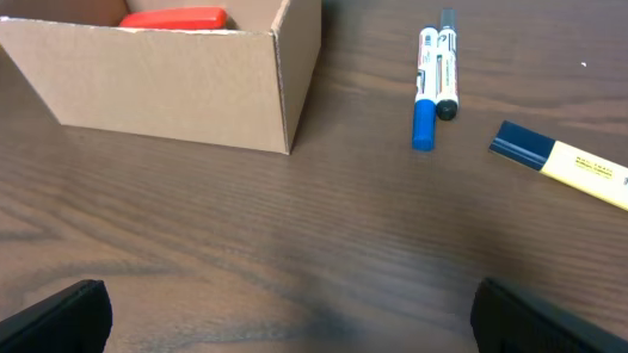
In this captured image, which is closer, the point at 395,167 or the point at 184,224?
the point at 184,224

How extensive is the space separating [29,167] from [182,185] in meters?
0.123

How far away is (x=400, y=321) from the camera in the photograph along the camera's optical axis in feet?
0.677

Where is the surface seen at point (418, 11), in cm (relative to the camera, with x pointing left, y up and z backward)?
(-10.3, 16.4, -38.5)

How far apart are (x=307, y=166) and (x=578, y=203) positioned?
0.558 feet

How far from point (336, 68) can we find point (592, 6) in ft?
0.853

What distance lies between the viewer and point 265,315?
208 millimetres

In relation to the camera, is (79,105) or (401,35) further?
(401,35)

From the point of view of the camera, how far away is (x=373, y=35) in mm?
363

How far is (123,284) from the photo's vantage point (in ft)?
0.717

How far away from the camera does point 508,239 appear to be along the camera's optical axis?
0.235 metres

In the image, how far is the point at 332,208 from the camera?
0.249 m

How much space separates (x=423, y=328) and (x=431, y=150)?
0.123m

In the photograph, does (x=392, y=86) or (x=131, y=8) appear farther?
(x=131, y=8)

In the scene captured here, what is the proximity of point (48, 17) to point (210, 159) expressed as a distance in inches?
6.21

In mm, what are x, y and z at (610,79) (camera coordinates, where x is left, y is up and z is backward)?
(-233, 77, -317)

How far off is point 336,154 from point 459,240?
9.7 centimetres

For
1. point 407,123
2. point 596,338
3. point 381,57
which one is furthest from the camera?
point 381,57

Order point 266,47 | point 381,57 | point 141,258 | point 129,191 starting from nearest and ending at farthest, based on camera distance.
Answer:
point 266,47 → point 141,258 → point 129,191 → point 381,57

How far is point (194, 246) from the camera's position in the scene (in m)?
0.233

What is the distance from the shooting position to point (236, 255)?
22.9 centimetres

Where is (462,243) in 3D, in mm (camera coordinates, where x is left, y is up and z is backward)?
(-86, -39, -233)

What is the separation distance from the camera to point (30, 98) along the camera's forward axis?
319 millimetres
